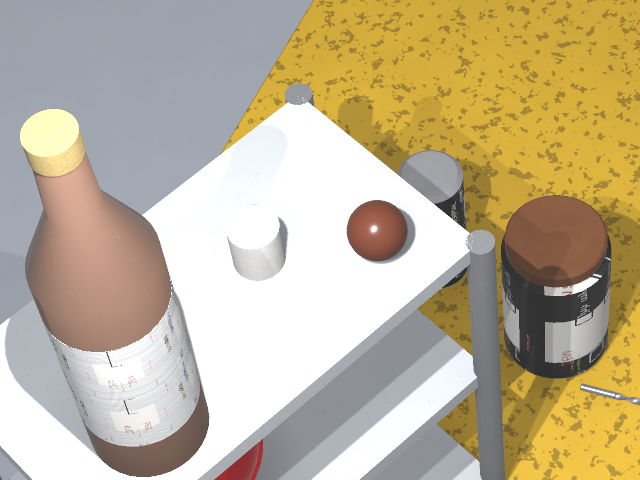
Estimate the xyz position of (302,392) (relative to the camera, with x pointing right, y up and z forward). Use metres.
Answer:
(-0.011, -0.096, 1.246)

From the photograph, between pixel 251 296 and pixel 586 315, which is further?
pixel 586 315

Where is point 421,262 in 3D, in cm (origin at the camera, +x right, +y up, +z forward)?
(6.6, -1.5, 129.1)

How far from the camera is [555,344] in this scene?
1.573 metres

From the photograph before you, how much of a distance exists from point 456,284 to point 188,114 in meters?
1.278

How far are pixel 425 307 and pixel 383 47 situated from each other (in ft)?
0.948

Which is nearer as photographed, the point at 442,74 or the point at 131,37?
the point at 442,74

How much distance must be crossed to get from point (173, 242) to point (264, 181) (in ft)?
0.249

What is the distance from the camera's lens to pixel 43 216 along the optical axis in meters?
1.050

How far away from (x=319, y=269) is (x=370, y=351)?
16.8 centimetres

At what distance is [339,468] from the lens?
1.396 m

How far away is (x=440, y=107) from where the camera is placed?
1.793m

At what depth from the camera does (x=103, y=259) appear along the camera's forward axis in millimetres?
1052

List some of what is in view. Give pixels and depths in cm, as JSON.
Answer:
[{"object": "cylinder", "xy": [256, 242], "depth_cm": 126.6}, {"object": "jar", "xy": [556, 286], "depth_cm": 150.9}]

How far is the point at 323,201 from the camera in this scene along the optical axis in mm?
1326

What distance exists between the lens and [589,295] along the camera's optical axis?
152.6 cm

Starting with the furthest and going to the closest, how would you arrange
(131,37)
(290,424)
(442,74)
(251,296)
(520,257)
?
(131,37) → (442,74) → (520,257) → (290,424) → (251,296)

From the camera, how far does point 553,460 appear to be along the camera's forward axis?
1.582m
